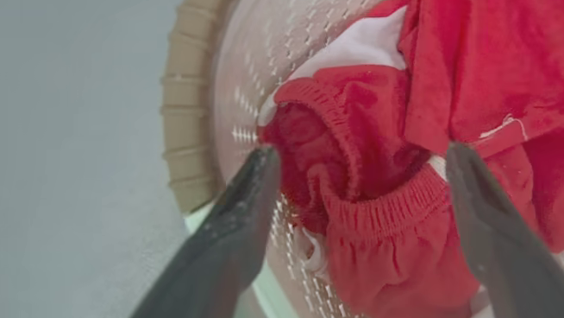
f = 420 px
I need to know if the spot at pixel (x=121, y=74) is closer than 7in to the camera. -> no
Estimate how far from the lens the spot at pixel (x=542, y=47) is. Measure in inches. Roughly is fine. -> The camera is 8in from the spot at pixel (x=542, y=47).
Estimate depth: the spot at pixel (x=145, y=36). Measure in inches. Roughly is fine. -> Depth: 10in.
